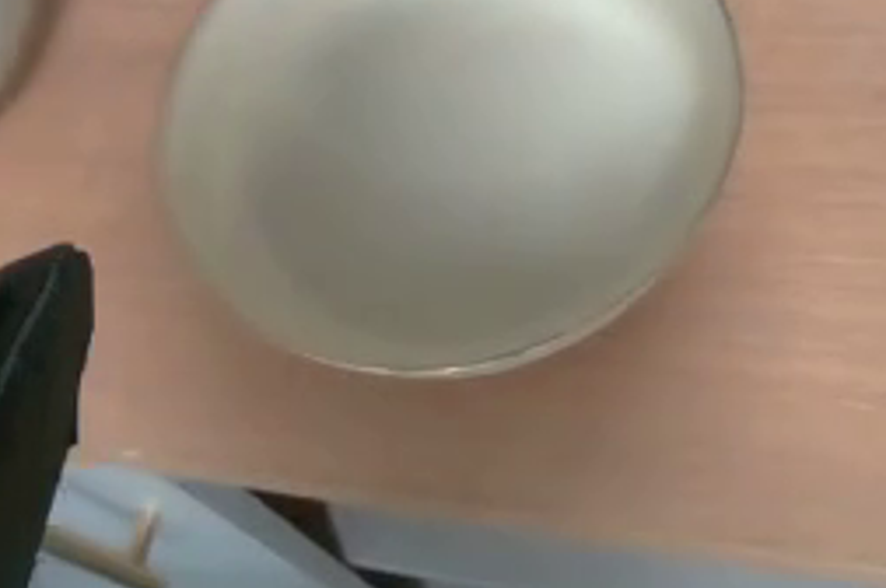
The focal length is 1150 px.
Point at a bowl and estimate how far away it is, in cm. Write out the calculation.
Location: (446, 145)
Edge pixels: (162, 124), (740, 124)
Size in the image = 740 − 162 = 578 px
Actual size ≈ 14.2 cm
Depth = focal length × actual size ÷ size in the image = 1150 × 14.2 ÷ 578 = 28.3 cm
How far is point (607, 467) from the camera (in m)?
0.25
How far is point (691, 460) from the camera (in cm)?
25.0
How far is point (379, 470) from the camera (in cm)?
26.7
